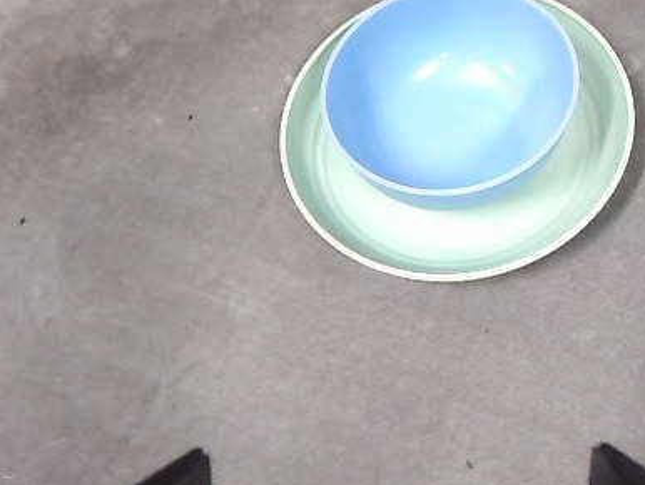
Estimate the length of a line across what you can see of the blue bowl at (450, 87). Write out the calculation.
True span ≈ 13.4 cm
Edges: (343, 148), (562, 27)
Apparent span = √((562 − 343)² + (148 − 27)²) = 250 px
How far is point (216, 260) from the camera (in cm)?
44.3
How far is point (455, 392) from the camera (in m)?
0.392
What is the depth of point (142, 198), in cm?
46.7
